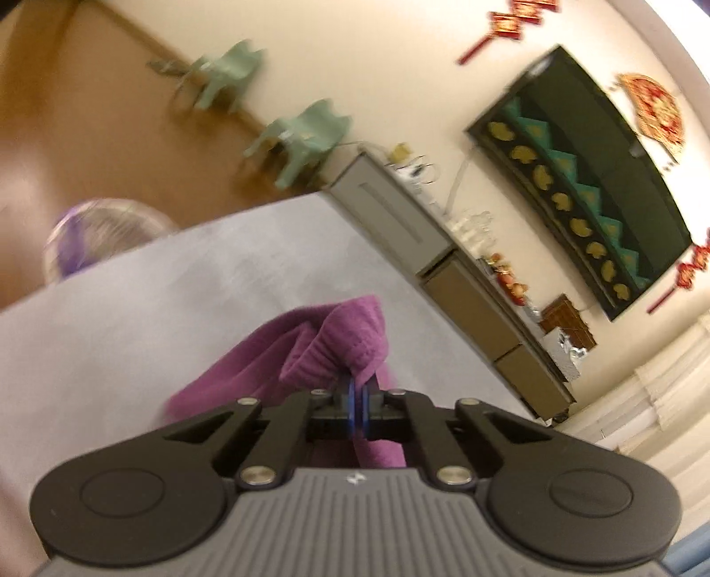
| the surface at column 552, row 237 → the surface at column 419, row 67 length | 1.16 metres |
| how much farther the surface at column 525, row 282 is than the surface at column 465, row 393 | 1.14 metres |
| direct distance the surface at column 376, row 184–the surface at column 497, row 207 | 0.67 metres |
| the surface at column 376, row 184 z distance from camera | 1.44 metres |
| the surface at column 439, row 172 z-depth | 1.62 metres |
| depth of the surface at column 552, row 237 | 1.55 metres |
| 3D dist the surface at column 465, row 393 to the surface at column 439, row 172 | 1.38 metres |
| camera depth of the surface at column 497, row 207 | 1.59 metres |
